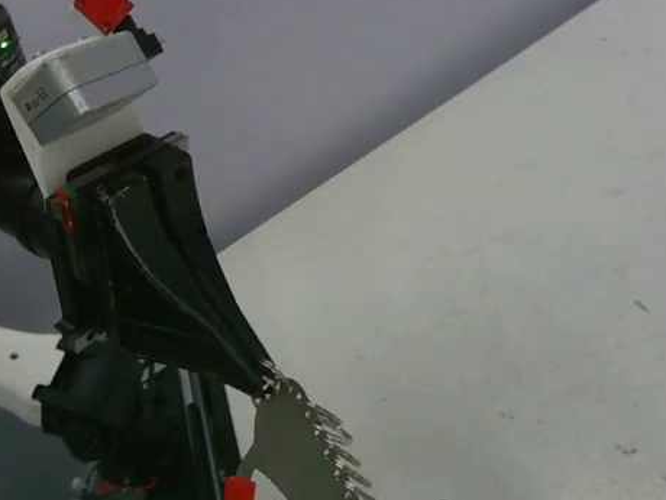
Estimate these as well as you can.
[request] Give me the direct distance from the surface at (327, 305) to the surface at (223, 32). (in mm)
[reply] 335 mm
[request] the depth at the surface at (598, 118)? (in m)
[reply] 0.565 m
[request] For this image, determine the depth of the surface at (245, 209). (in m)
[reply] 0.785 m
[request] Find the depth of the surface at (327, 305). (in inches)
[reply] 22.6 in
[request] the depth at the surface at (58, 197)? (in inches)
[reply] 8.8 in
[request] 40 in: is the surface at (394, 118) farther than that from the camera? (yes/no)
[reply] no
